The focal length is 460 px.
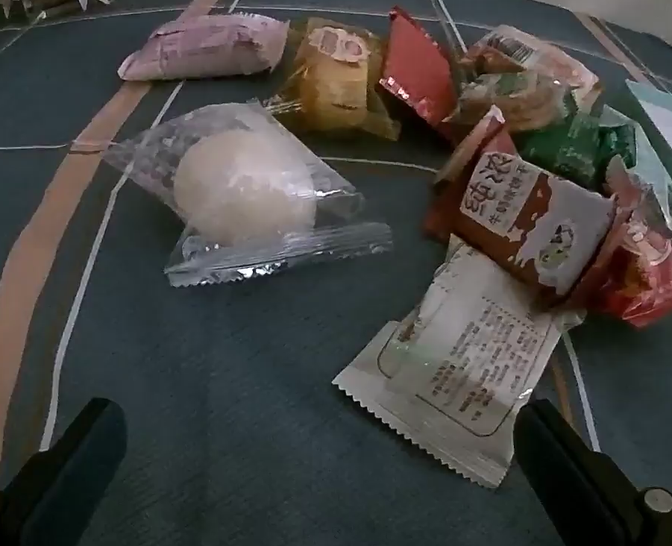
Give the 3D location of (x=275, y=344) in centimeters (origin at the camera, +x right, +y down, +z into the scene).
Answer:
(-2.2, 2.6, 16.3)

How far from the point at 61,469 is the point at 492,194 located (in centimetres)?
17.4

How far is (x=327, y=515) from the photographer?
0.416ft

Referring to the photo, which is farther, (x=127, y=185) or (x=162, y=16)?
(x=162, y=16)

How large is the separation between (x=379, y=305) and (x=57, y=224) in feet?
0.513

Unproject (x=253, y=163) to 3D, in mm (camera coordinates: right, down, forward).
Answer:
(-31, -41, 166)

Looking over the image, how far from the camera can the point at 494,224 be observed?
0.174 meters

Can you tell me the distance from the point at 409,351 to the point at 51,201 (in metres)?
0.188

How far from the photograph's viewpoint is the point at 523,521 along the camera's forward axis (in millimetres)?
126

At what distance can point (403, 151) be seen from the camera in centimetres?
23.8

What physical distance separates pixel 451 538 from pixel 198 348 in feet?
0.358

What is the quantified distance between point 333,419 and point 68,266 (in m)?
0.131

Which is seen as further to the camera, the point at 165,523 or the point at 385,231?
the point at 385,231

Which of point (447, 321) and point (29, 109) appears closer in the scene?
point (447, 321)

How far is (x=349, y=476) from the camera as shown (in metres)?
0.135

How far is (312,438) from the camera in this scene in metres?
0.142

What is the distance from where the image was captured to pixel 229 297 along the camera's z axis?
174mm

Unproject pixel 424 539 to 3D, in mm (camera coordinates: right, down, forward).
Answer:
(28, 83, 123)

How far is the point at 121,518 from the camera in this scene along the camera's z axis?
0.387 feet

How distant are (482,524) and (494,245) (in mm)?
103

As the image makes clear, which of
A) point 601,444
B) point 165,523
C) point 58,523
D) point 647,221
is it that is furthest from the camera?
point 647,221

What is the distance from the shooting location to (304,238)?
0.170 meters

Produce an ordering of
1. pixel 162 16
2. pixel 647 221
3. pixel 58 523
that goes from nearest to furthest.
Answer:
pixel 58 523 < pixel 647 221 < pixel 162 16
